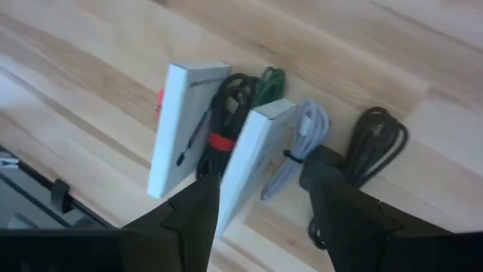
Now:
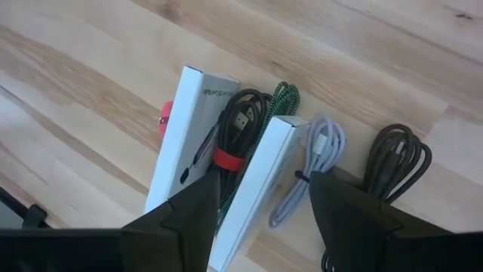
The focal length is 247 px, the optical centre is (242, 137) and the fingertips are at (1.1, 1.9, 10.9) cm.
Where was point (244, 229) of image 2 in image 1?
[236, 200]
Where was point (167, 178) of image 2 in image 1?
[164, 163]
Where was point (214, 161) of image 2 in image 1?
[209, 143]
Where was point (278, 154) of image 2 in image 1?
[257, 144]
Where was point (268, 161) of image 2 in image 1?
[250, 150]
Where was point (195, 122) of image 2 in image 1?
[185, 113]
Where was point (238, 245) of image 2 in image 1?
[233, 212]
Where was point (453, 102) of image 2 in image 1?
[435, 83]
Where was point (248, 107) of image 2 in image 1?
[238, 92]
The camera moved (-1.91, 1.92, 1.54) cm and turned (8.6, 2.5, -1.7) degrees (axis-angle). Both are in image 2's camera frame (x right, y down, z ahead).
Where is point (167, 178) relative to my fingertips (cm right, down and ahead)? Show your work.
Match in image 1: (164, 163)
Lens distortion: small
Corrected for the turn = (164, 163) rotated by (-8.6, -2.5, 1.7) degrees = (148, 199)
Shift in y = 199 - 178 = 21 px
Pixels from centre = 199 - 137 = 62 px
Depth = (focal length · move down - pixels from centre · move ahead) / shift = (247 · 1.92 - 62 · 1.54) / 21 = (474.24 - 95.48) / 21 = 378.76 / 21 = 18.0 cm
Right of the camera = (x - centre x) · depth / focal length = (167 - 242) · 18.0 / 247 = -5.5 cm
Down from the camera = (y - centre y) · depth / focal length = (178 - 137) · 18.0 / 247 = 3.0 cm
Offset = (right, down, depth) - fingertips = (-5.5, 3.0, 18.0) - (1.1, 1.9, 10.9) = (-6.6, 1.1, 7.1) cm
Would closing now pinch that exact spot? no
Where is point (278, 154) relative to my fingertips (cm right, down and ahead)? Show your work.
Match in image 1: (257, 144)
Lens distortion: small
Corrected for the turn = (257, 144) rotated by (-8.6, -2.5, 1.7) degrees = (246, 182)
Shift in x = 246 - 278 = -32 px
Pixels from centre = 246 - 242 = 4 px
Depth = (focal length · move right - pixels from centre · move ahead) / shift = (247 · (-1.91) - 4 · 1.54) / (-32) = (-471.77 - 6.16) / (-32) = -477.93 / (-32) = 14.9 cm
Right of the camera = (x - centre x) · depth / focal length = (278 - 242) · 14.9 / 247 = 2.2 cm
Down from the camera = (y - centre y) · depth / focal length = (154 - 137) · 14.9 / 247 = 1.0 cm
Offset = (right, down, depth) - fingertips = (2.2, 1.0, 14.9) - (1.1, 1.9, 10.9) = (1.1, -0.9, 4.0) cm
Would closing now pinch that exact spot? no
